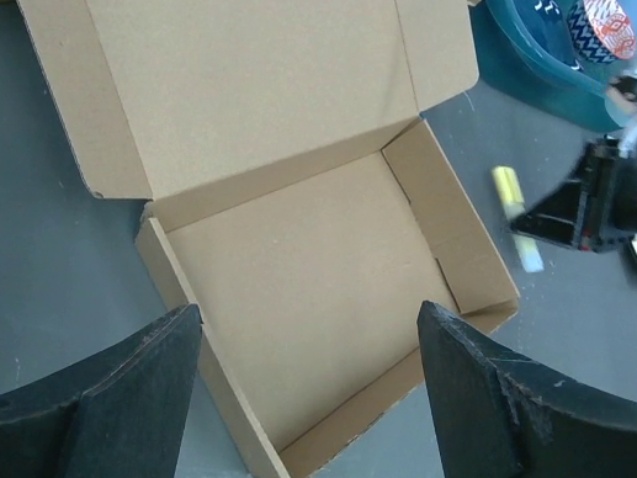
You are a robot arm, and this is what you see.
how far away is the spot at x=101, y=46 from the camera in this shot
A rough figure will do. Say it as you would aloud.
twenty-six centimetres
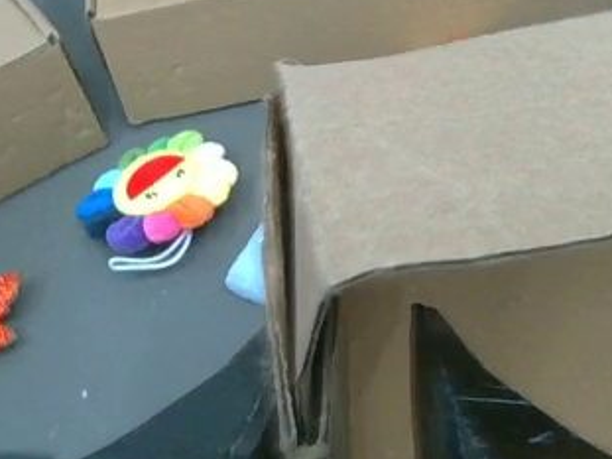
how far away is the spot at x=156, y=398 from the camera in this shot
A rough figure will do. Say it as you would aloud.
twenty-nine centimetres
